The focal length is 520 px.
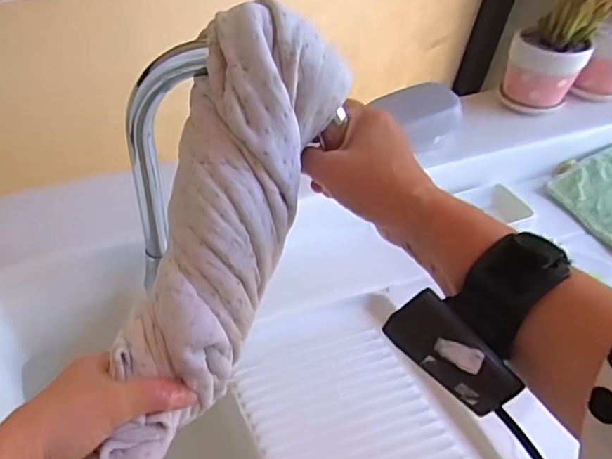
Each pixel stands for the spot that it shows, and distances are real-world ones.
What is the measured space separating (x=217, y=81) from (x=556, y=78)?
24.30 inches

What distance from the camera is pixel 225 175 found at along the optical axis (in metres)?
0.328

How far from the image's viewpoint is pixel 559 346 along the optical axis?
278 millimetres

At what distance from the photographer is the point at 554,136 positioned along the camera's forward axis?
860mm

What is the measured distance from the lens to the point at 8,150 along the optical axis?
75.5cm

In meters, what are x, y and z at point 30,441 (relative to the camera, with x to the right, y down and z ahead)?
(-0.148, 0.114, 0.252)

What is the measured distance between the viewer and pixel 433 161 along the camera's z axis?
30.55 inches

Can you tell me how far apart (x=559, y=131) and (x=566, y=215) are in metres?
0.156

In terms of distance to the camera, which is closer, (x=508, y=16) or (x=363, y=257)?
(x=363, y=257)

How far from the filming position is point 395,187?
1.105 feet

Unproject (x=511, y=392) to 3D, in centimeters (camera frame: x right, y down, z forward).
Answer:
(10.2, 8.5, 28.7)

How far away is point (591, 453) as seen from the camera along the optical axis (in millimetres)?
268

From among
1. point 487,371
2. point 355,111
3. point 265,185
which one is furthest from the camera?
point 355,111

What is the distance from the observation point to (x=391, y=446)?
543 millimetres

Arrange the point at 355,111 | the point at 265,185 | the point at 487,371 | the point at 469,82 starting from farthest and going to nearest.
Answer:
the point at 469,82 > the point at 355,111 > the point at 265,185 > the point at 487,371

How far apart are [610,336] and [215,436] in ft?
1.375

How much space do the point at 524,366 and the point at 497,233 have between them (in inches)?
2.83

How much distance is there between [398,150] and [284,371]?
0.304m

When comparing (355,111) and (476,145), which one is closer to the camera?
(355,111)

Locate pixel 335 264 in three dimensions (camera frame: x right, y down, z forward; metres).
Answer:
(0.028, 0.040, 0.590)

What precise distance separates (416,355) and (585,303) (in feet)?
0.273

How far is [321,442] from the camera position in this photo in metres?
0.546
